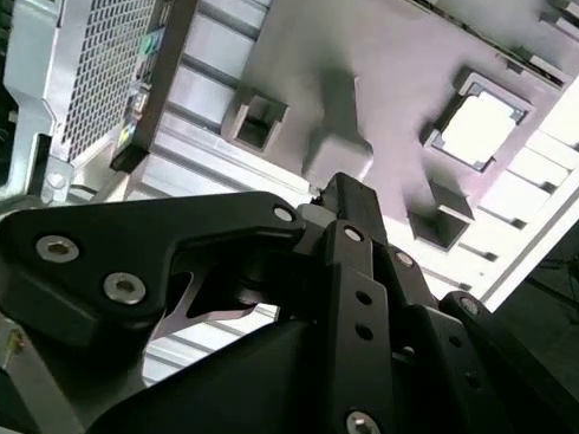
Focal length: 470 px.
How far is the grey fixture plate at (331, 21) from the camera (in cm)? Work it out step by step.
True size ≈ 21.6 cm
Opposite edges: (273, 2), (538, 125)
Size in pixels = √((538 - 273)² + (125 - 2)²) = 292 px
Depth = focal length · true size / size in pixels = 470 · 21.6 / 292 = 34.8 cm
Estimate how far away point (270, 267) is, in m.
0.113
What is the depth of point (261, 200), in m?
0.119
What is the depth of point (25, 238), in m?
0.074
